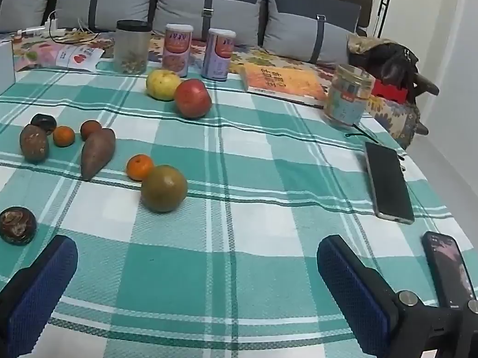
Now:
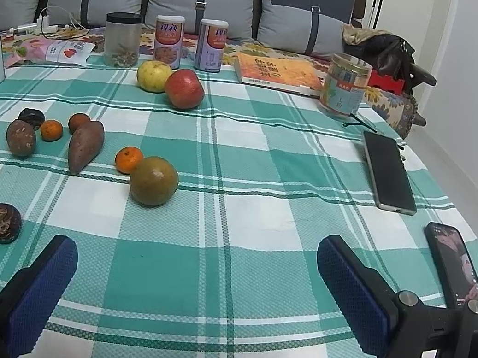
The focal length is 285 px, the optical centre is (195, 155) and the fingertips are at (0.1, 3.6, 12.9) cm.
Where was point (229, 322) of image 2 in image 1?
[234, 322]
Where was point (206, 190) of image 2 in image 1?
[213, 198]
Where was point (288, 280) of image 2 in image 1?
[289, 284]
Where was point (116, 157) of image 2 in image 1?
[127, 164]
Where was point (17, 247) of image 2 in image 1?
[32, 249]
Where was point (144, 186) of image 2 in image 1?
[155, 193]
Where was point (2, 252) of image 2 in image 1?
[17, 253]
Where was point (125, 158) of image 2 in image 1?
[137, 166]
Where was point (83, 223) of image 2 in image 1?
[96, 227]
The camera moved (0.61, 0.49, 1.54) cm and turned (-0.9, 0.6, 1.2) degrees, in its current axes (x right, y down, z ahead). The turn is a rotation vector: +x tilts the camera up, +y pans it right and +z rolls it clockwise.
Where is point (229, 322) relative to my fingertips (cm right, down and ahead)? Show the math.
Same point in image 1: (234, 322)
Lens distortion: too large to triangulate
Estimated depth ≈ 19.1 cm
Right of the camera ≈ 2.6 cm
Down from the camera ≈ 12.9 cm
From the fingertips = (right, down, depth) - fingertips = (2.6, 12.9, 19.1) - (0.1, 3.6, 12.9) = (2.5, 9.3, 6.2) cm
Is that point where the fingertips would close? no
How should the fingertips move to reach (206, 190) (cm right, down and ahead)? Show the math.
Same point in image 1: (213, 198)
Lens distortion: small
Without the rotation = (213, 198) rotated by (0.9, -0.6, -1.2) degrees = (211, 193)
Shift in x = 211 - 206 = 5 px, too small to triangulate
Estimated depth ≈ 31.6 cm
Right of the camera = (x - centre x) * depth / focal length = (206 - 195) * 31.6 / 285 = 1.2 cm
Down from the camera = (y - centre y) * depth / focal length = (190 - 155) * 31.6 / 285 = 3.9 cm
From the fingertips = (right, down, depth) - fingertips = (1.2, 3.9, 31.6) - (0.1, 3.6, 12.9) = (1.1, 0.3, 18.7) cm
Is that point where the fingertips would close? no
